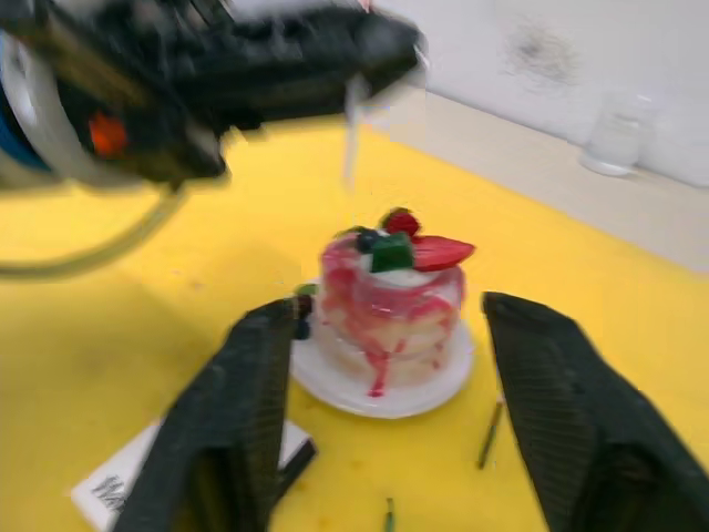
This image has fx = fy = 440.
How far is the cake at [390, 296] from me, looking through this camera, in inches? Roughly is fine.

Measured from the camera, the cake at [390, 296] is 8 in away.

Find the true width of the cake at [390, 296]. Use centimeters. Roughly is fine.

To fit around the cake at [390, 296], the fingers should spread 8 cm.

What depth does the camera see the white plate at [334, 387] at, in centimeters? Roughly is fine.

The depth of the white plate at [334, 387] is 23 cm.

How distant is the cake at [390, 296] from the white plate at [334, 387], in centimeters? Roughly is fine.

Between the white plate at [334, 387] and the cake at [390, 296], the distance is 6 cm.

